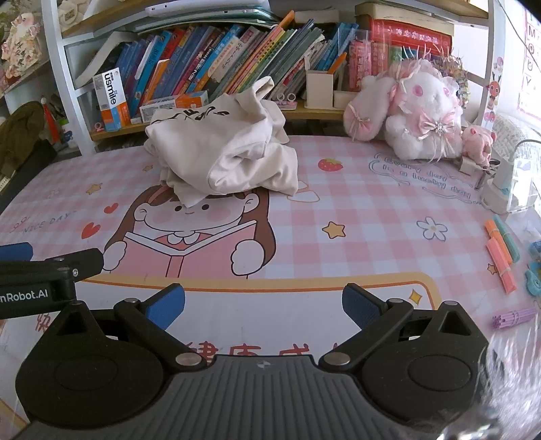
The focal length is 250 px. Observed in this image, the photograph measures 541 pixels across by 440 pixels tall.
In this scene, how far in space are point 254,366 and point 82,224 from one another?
36.6 centimetres

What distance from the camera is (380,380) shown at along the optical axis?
1.78 inches

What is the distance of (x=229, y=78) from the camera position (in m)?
0.469

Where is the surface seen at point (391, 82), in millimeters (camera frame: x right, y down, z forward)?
(211, -236, 331)

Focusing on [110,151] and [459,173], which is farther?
[110,151]

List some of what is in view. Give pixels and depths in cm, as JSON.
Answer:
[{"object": "bookshelf", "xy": [216, 61], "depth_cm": 43.9}]

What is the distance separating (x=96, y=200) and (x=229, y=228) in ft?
0.808

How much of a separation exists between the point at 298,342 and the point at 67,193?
47.8 centimetres

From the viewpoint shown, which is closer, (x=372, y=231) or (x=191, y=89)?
(x=372, y=231)

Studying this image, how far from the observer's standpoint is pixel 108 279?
0.231 metres

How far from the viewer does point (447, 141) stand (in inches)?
12.65

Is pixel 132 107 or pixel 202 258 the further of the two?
pixel 132 107

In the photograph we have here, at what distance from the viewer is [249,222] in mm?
283

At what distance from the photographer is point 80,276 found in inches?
4.82

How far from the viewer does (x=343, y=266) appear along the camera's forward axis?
23.2cm

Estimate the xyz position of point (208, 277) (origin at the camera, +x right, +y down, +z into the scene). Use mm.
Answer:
(-52, 48, 230)

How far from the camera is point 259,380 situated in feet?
0.161
